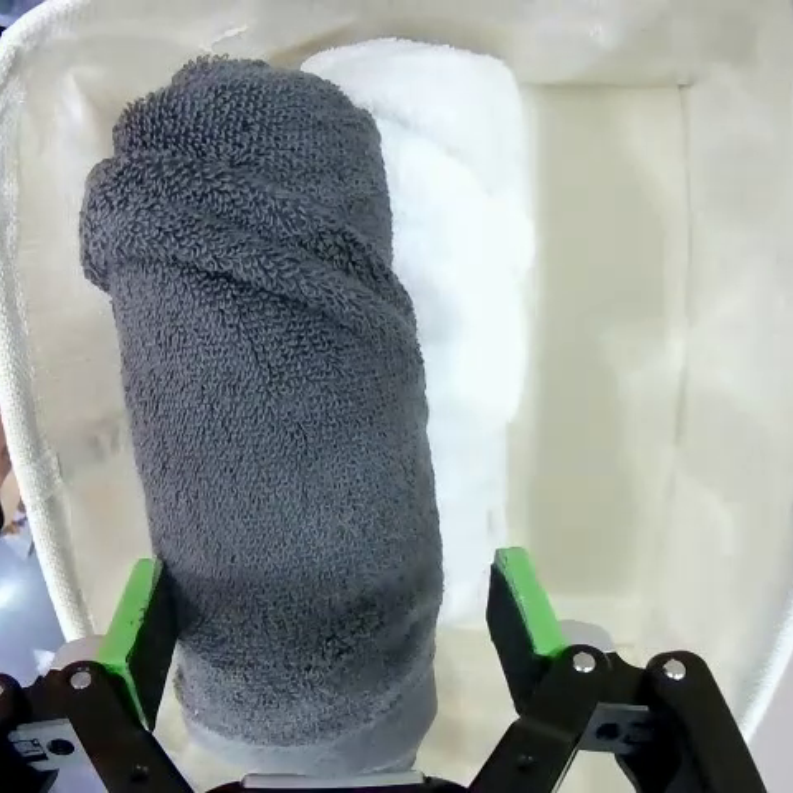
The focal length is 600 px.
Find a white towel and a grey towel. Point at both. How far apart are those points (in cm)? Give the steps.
White towel: pixel (443, 103), depth ≈ 15.4 cm
Grey towel: pixel (237, 207), depth ≈ 11.0 cm
Offset in the image plane ≈ 7.1 cm
Depth offset = 15.4 − 11.0 = 4.4 cm
Distance = √(offset in the image plane² + depth offset²) = √(7.1² + 4.4²) = 8.4 cm
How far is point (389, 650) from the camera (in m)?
0.131
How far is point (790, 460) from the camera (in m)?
0.115
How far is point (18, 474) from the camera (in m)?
0.177
